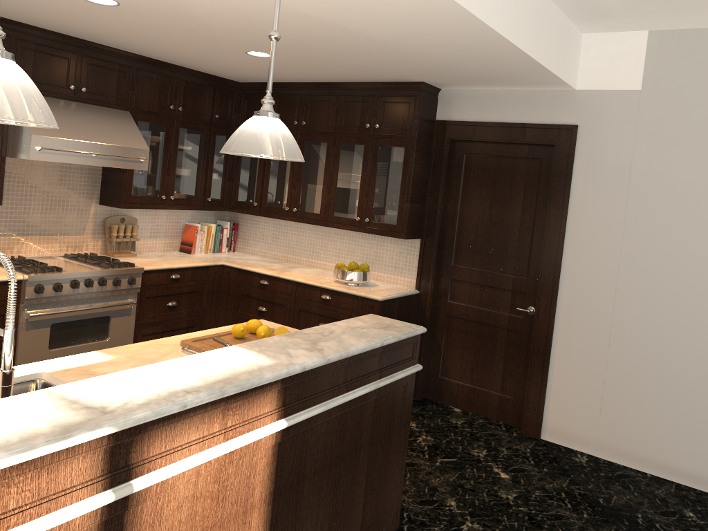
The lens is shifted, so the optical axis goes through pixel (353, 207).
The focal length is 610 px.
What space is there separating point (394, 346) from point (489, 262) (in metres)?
2.34

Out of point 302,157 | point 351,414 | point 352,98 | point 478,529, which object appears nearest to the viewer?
point 302,157

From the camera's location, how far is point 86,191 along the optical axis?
5018mm

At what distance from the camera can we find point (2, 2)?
3.62 meters

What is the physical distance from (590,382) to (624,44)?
2.40 meters

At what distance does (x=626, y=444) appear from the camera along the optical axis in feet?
13.8

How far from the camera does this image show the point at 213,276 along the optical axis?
546 cm

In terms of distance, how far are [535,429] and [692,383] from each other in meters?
1.14

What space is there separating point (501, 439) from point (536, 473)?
0.51 metres

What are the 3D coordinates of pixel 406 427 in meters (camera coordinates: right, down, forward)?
(0.25, 1.05, 2.93)

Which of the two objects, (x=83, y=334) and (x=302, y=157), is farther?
(x=83, y=334)

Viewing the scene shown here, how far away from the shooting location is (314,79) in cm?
527

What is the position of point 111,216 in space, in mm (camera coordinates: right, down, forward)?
(-2060, 70, 5188)

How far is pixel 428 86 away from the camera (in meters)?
4.89

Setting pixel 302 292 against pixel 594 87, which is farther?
pixel 302 292

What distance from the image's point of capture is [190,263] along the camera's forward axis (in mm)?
5228

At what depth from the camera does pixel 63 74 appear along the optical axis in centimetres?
445

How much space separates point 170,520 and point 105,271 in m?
3.05

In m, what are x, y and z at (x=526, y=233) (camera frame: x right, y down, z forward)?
(1.34, 0.20, 4.72)

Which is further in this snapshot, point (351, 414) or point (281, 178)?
point (281, 178)

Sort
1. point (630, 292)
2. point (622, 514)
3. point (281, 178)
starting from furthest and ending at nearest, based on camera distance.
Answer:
point (281, 178), point (630, 292), point (622, 514)

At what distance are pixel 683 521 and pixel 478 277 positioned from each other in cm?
207

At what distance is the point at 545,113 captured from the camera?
4572 mm
